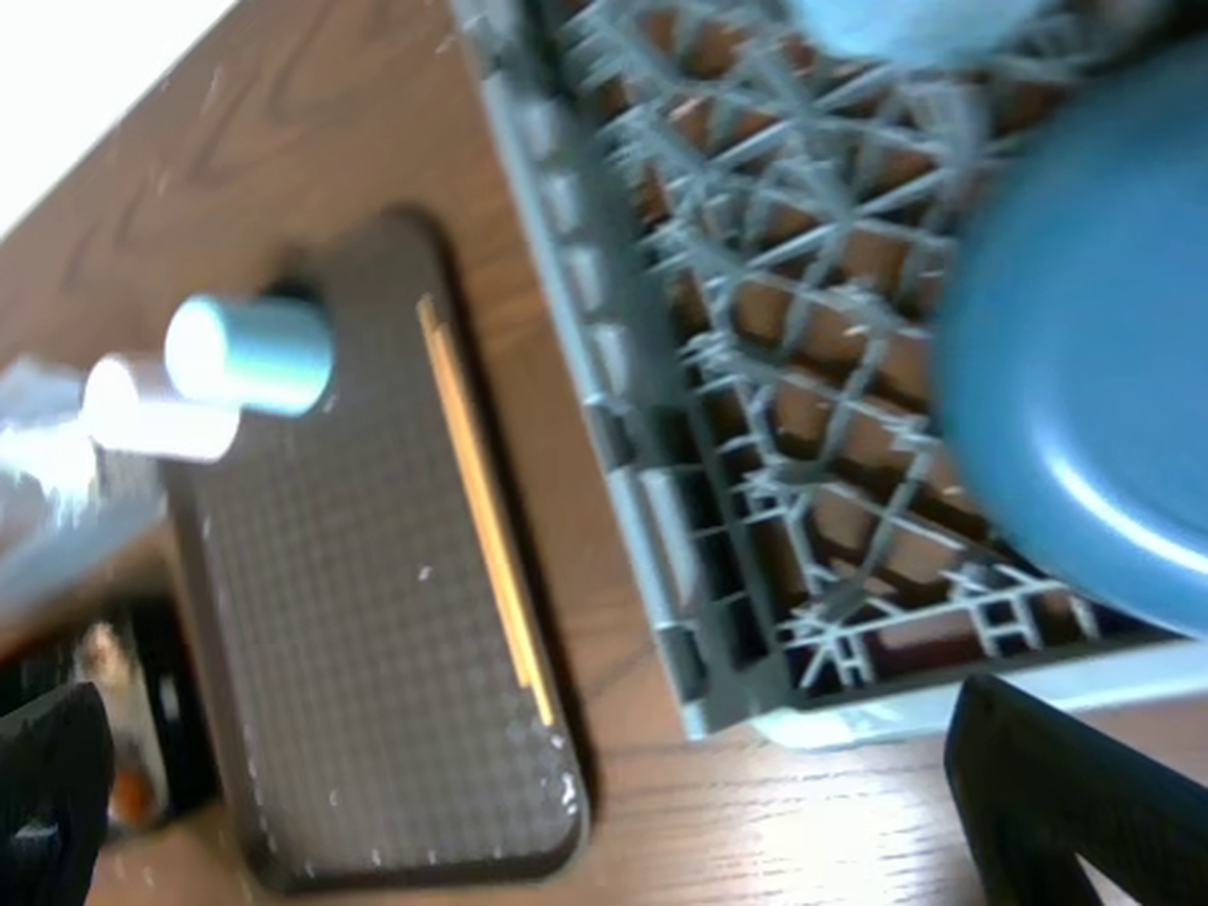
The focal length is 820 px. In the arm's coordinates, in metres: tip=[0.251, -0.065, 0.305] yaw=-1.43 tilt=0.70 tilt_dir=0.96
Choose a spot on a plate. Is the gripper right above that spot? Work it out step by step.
Plate: at (1168, 378)
Where the gripper would land: (910, 546)
Error right in the picture: about 0.083 m
Error up in the picture: about 0.060 m
Picture right, in the arm's axes = (cos(yaw), sin(yaw)) = (cos(-1.43), sin(-1.43)) = (0.140, -0.990)
Picture up, in the arm's axes = (-sin(yaw), cos(yaw)) = (0.990, 0.140)
Move = error right * picture right + error up * picture up = 0.083 * (0.140, -0.990) + 0.060 * (0.990, 0.140) = (0.071, -0.074) m
New position = tip + move = (0.251, -0.065) + (0.071, -0.074) = (0.322, -0.139) m
Length of the move = sqrt(0.071^2 + (-0.074)^2) = 0.103 m
Lined up (within 0.02 m)? 0.103 >= 0.02, so no
